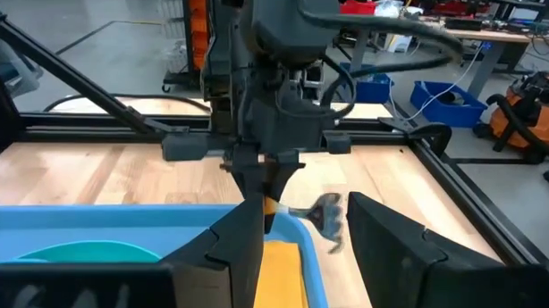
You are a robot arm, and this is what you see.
> Estimate the real-world distance between the spot at pixel column 372, row 190 and the spot at pixel column 207, row 256. Tell me briefly.
Close to 43.9 centimetres.
> Quick one: depth of the spot at pixel column 233, row 201? Tell me briefly.
I'd estimate 42.1 centimetres.
> Between the spot at pixel column 463, row 133 and the spot at pixel column 400, row 182, what's the distance? Tell me briefly.
It comes to 236.8 centimetres.
> How far away from the viewer does the spot at pixel column 400, row 182 sit? Tell me briefly.
Roughly 48.5 centimetres from the viewpoint.
> Depth-wise, how much farther is the spot at pixel column 308, row 135 than the spot at pixel column 207, row 256? Tell me briefly.
The gap is 16.3 centimetres.
